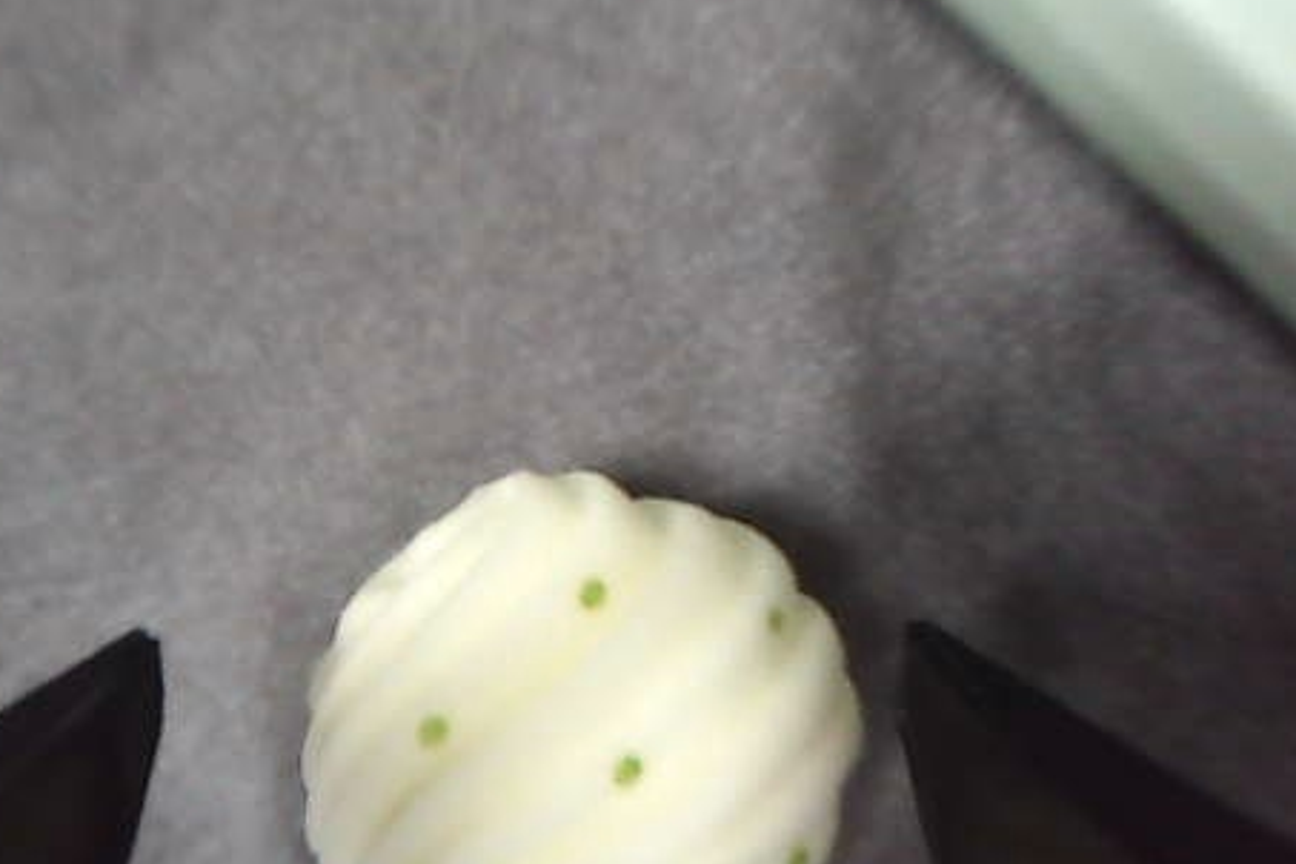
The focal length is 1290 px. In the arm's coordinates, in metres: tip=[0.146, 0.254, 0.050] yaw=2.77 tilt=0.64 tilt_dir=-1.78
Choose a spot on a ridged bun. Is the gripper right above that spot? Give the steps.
Ridged bun: at (579, 753)
Where the gripper would land: (539, 671)
Error right in the image ≈ 0.004 m
Error up in the image ≈ -0.007 m
Image right, in the arm's axes = (cos(yaw), sin(yaw)) = (cos(2.77), sin(2.77)) = (-0.932, 0.363)
Image up, in the arm's axes = (-sin(yaw), cos(yaw)) = (-0.363, -0.932)
Move = error right · image right + error up · image up = 0.004 · (-0.932, 0.363) + (-0.007) · (-0.363, -0.932) = (-0.001, 0.008) m
Target = tip + move = (0.146, 0.254) + (-0.001, 0.008) = (0.145, 0.262) m
Length of the move = √((-0.001)² + 0.008²) = 0.008 m
Lined up (within 0.02 m)? 0.008 < 0.02, so yes
